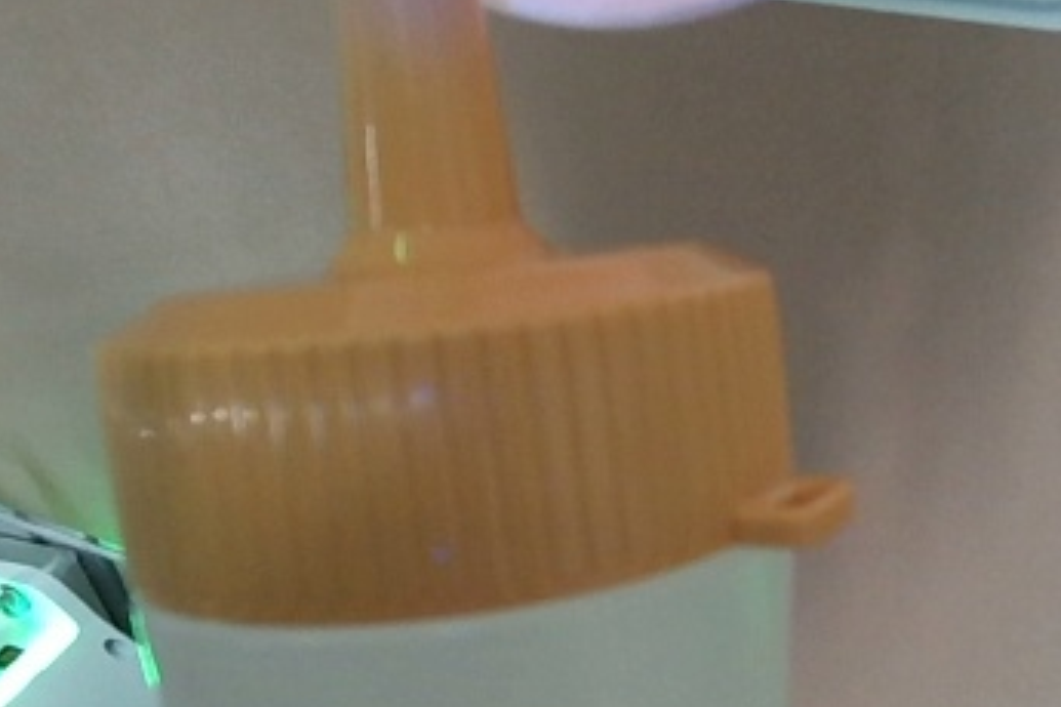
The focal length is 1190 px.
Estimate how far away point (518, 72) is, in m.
0.26
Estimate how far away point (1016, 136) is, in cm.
22.6
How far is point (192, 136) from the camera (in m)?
0.31
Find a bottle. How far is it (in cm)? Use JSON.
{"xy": [465, 499], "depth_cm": 8.7}
